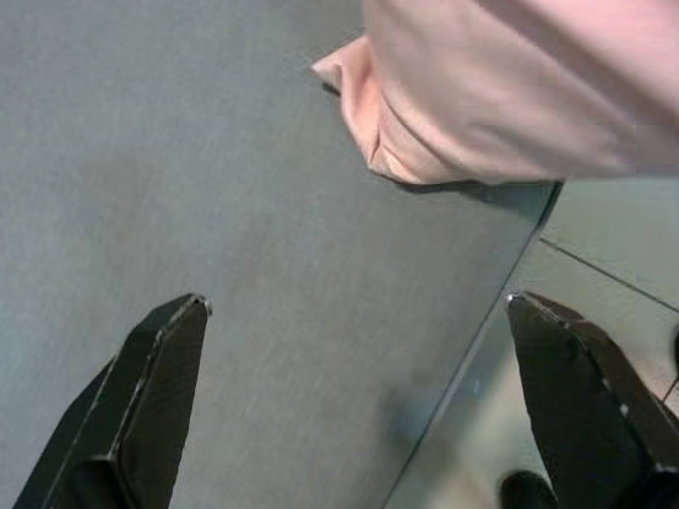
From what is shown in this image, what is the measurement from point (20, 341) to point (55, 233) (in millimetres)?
69

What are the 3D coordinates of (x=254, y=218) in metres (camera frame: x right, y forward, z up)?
(-0.058, 0.342, 0.024)

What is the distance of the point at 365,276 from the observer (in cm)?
33.4

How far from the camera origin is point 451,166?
0.294 m

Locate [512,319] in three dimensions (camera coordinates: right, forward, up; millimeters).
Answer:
(39, 113, -15)

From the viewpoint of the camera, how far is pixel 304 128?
1.188ft

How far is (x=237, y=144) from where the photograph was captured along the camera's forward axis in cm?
36.4

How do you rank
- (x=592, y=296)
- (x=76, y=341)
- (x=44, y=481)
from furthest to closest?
1. (x=592, y=296)
2. (x=76, y=341)
3. (x=44, y=481)

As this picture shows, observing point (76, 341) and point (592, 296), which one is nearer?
point (76, 341)

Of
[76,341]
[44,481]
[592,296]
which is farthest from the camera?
[592,296]

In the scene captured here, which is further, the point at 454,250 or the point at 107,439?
the point at 454,250

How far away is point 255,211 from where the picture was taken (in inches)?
13.55

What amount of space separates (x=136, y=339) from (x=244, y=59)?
347 millimetres

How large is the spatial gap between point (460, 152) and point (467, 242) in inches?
3.23

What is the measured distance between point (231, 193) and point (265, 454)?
176 mm

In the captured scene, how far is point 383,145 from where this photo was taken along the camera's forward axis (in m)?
0.336

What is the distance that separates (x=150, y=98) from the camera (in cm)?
37.7

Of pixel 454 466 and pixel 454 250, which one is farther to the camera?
pixel 454 466

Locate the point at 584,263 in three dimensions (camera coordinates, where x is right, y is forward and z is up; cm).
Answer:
(34.4, 71.5, -1.2)

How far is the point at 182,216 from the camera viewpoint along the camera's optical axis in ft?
1.122

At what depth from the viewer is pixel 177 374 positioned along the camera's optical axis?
0.298ft

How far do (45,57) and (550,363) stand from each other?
0.395 m
